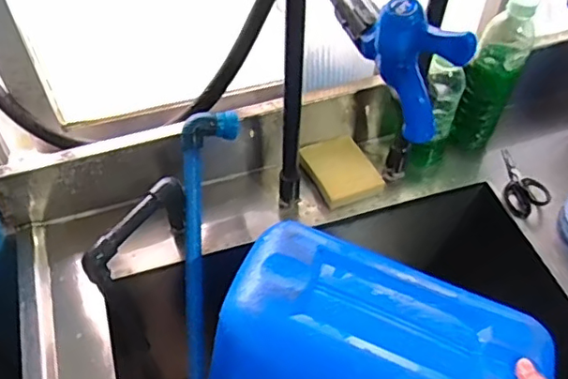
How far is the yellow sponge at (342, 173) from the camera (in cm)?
76.5
